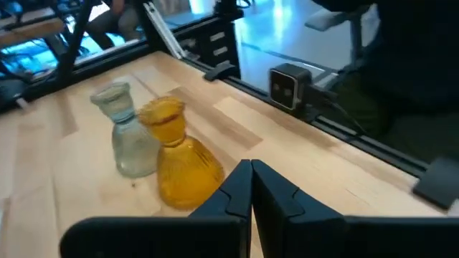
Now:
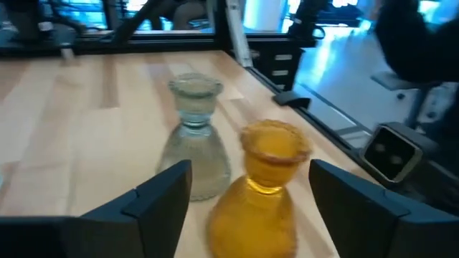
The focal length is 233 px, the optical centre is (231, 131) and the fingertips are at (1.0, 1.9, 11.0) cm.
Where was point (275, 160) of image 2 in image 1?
[164, 120]
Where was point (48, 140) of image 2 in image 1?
[27, 174]
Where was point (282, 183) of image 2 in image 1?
[182, 134]
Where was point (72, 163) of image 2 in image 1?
[51, 183]
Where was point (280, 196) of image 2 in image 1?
[189, 142]
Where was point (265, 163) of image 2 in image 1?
[160, 125]
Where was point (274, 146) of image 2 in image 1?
[164, 113]
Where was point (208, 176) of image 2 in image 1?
[152, 155]
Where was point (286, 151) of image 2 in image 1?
[172, 113]
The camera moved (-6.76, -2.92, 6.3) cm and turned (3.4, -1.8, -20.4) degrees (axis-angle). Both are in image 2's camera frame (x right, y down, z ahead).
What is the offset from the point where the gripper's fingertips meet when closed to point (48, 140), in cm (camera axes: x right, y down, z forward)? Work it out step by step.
Match in image 1: (27, 174)
Lens distortion: small
With the camera's turn undone = (27, 174) rotated by (-3.4, 1.8, 20.4) degrees = (34, 116)
Parallax in y = 116 − 140 = -24 px
Pixels from centre = 116 − 131 = -15 px
Depth = (focal length × move down − pixels from centre × move ahead) / parallax = (233 × (-2.92) − (-15) × 6.3) / (-24) = (-680.36 − (-94.5)) / (-24) = -585.86 / (-24) = 24.4 cm
Right of the camera ≈ -19.4 cm
Down from the camera ≈ 0.9 cm
Offset = (right, down, depth) − fingertips = (-19.4, 0.9, 24.4) − (1.0, 1.9, 11.0) = (-20.4, -1.0, 13.4) cm
Between the fingers? no
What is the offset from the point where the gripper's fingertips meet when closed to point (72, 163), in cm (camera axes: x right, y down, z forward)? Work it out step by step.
Match in image 1: (51, 183)
Lens distortion: small
With the camera's turn undone = (51, 183) rotated by (-3.4, 1.8, 20.4) degrees = (52, 132)
Parallax in y = 132 − 163 = -31 px
Pixels from centre = 132 − 131 = 1 px
Depth = (focal length × move down − pixels from centre × move ahead) / parallax = (233 × (-2.92) − 1 × 6.3) / (-31) = (-680.36 − 6.3) / (-31) = -686.66 / (-31) = 22.2 cm
Right of the camera ≈ -15.4 cm
Down from the camera ≈ 3.0 cm
Offset = (right, down, depth) − fingertips = (-15.4, 3.0, 22.2) − (1.0, 1.9, 11.0) = (-16.4, 1.1, 11.2) cm
Between the fingers? no
